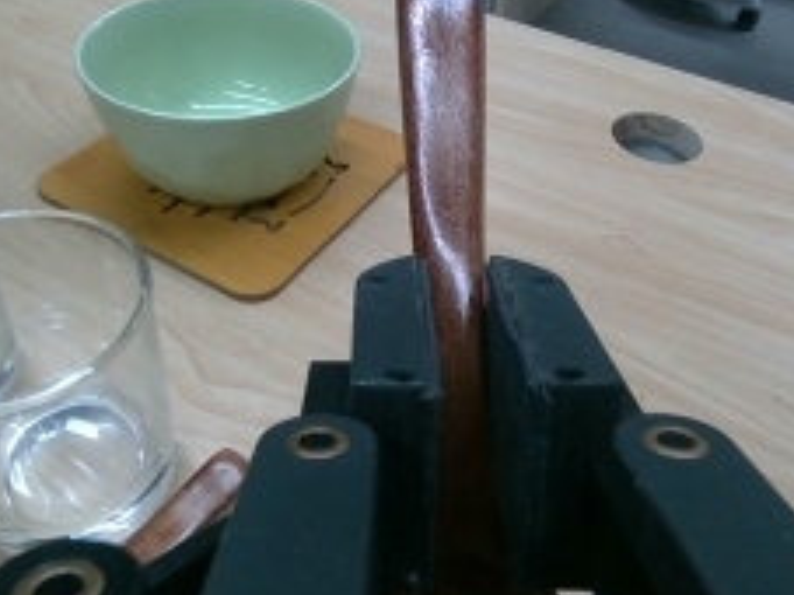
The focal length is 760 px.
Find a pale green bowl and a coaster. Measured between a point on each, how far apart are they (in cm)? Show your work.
Pale green bowl: pixel (215, 64), depth: about 38.2 cm
Coaster: pixel (239, 246), depth: about 33.2 cm
Gap across the image: about 9.6 cm
Depth gap = 38.2 - 33.2 = 5.0 cm
Straight-line distance = sqrt(gap across the image^2 + depth gap^2) = sqrt(9.6^2 + 5.0^2) = 10.8 cm
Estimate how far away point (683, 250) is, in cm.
35.1
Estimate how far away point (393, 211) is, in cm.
36.1
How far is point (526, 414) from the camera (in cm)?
7.9
